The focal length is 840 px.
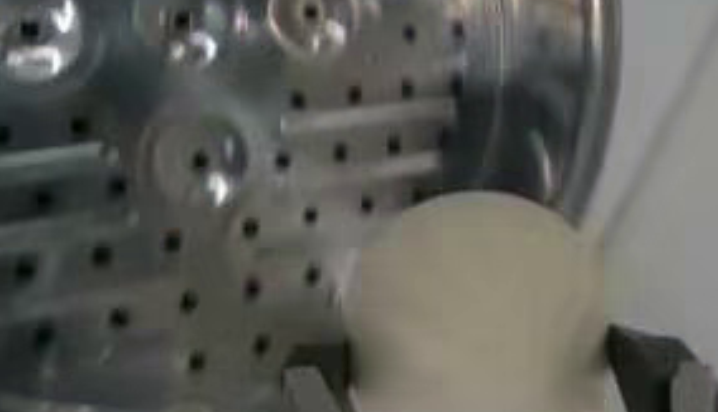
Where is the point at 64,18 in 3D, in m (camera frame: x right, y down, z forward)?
(-0.100, -0.064, 0.294)

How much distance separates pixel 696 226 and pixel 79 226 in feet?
1.306

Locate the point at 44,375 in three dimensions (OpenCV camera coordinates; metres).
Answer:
(-0.104, 0.056, 0.294)

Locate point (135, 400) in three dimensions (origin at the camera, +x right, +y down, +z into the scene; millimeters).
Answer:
(-76, 67, 302)

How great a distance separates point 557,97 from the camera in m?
0.317

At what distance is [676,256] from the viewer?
0.534 metres

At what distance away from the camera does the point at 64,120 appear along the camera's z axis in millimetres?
296

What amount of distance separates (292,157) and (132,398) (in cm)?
10.3

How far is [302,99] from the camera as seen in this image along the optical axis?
330 millimetres

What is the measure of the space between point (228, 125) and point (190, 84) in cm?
2.0

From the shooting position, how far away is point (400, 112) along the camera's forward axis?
34.5 centimetres

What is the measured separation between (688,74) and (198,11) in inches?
16.97

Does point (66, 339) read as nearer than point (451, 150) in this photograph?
Yes

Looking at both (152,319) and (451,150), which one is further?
(451,150)

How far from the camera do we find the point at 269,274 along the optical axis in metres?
0.328

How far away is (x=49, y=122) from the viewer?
11.57 inches

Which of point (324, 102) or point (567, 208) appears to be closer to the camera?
point (567, 208)

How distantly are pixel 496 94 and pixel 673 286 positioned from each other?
9.84 inches

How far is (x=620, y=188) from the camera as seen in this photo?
58.6cm

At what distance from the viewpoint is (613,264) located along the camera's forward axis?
0.580 meters

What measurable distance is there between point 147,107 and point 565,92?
0.509ft
